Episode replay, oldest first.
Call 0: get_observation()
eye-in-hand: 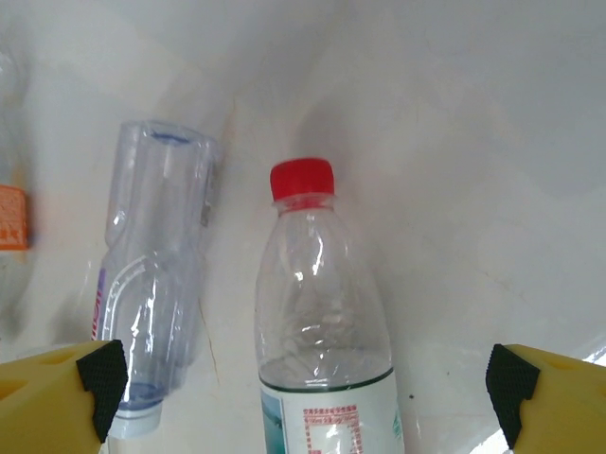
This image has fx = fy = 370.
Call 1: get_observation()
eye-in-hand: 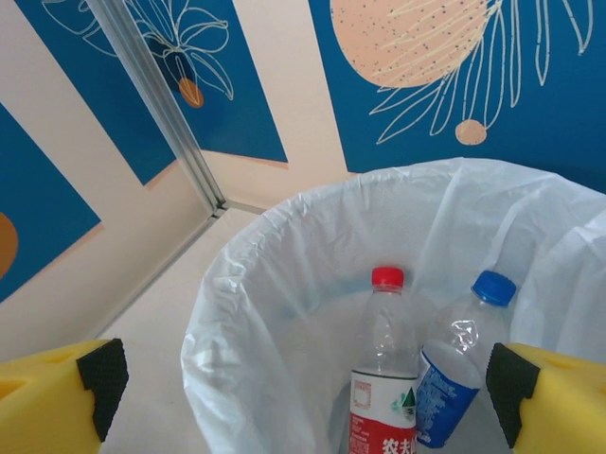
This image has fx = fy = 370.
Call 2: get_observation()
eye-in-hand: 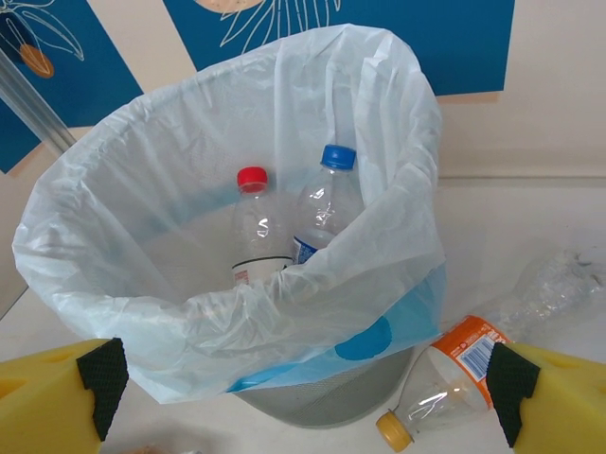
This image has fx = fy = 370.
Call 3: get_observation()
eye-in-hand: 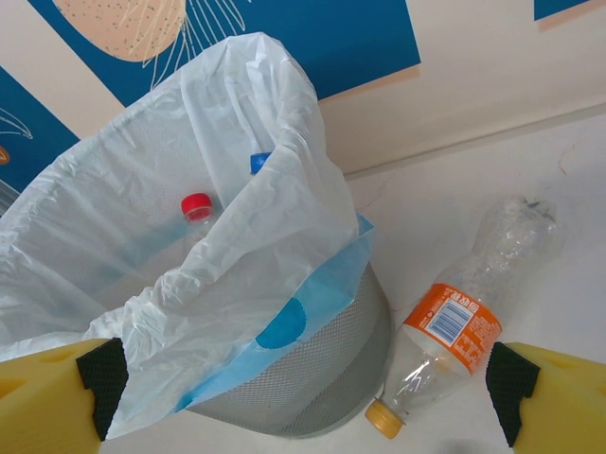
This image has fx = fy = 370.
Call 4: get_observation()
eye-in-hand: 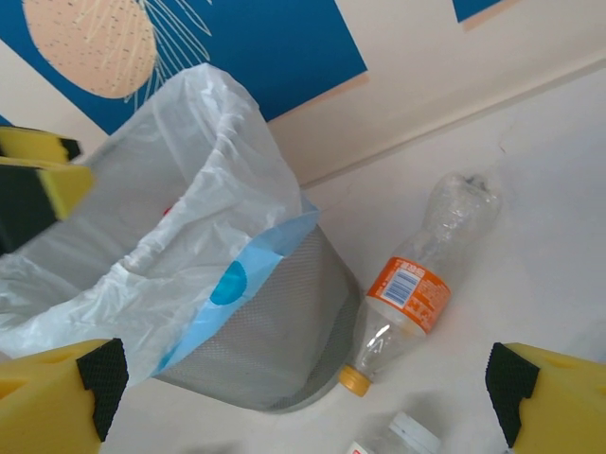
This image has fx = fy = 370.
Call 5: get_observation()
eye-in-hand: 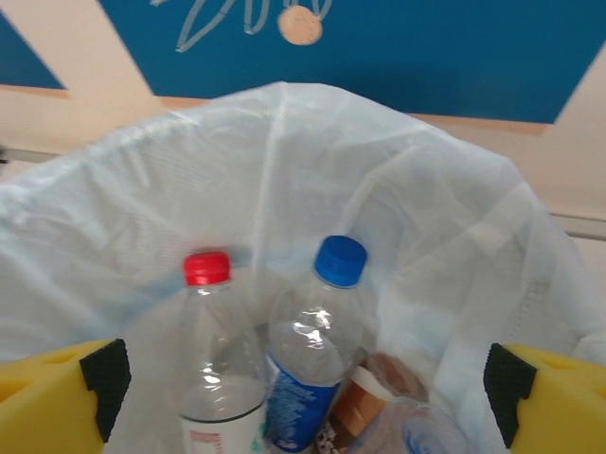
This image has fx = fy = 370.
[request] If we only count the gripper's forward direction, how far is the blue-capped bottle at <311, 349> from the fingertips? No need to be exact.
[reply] 4 inches
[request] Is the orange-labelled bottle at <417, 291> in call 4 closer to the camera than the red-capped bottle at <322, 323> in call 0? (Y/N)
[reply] N
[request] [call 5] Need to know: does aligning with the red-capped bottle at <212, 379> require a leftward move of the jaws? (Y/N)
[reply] Y
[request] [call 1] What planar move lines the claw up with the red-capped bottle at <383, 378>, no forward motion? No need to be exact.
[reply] right by 3 inches; down by 8 inches
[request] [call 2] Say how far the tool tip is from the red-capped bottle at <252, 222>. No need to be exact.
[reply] 12 inches
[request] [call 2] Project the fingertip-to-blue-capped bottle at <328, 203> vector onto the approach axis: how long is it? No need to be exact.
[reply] 10 inches
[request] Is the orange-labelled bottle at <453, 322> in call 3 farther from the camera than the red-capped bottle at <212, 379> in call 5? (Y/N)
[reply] Y
